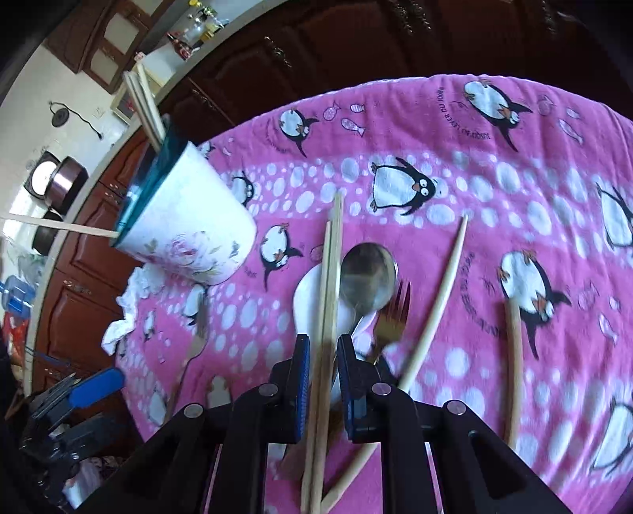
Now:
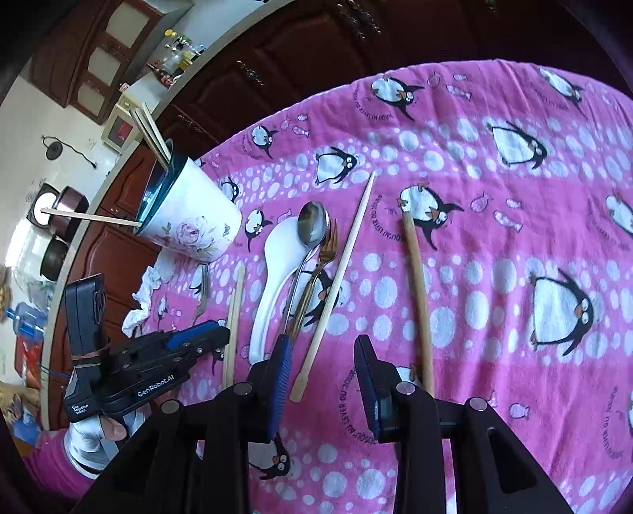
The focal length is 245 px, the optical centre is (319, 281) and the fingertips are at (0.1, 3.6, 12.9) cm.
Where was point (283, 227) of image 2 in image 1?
[322, 270]
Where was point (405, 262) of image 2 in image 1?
[501, 372]
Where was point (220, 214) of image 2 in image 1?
[227, 228]
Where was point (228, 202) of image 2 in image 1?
[239, 207]
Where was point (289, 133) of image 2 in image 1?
[334, 125]
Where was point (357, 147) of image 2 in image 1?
[434, 166]
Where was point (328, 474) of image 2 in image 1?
out of view
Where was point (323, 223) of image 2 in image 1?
[393, 288]
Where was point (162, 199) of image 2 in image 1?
[147, 200]
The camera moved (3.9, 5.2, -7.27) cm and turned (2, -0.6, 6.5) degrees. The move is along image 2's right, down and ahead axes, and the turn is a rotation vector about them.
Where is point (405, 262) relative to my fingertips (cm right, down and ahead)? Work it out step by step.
Same point in image 1: (501, 372)
Lens distortion: too large to triangulate
Depth by eye ≈ 16.3 cm
Right of the camera ≈ 6.1 cm
Down from the camera ≈ -1.3 cm
Offset = (right, down, depth) - fingertips = (6.1, -1.3, 16.3) - (0.1, 3.6, 12.9) = (6.0, -4.9, 3.4) cm
Between the fingers? no
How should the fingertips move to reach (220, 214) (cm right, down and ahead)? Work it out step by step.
Same point in image 1: (227, 228)
Lens distortion: too large to triangulate
Depth by eye ≈ 27.7 cm
Right of the camera ≈ -12.2 cm
Down from the camera ≈ -8.2 cm
Offset = (right, down, depth) - fingertips = (-12.2, -8.2, 27.7) - (0.1, 3.6, 12.9) = (-12.3, -11.8, 14.8) cm
Between the fingers? no
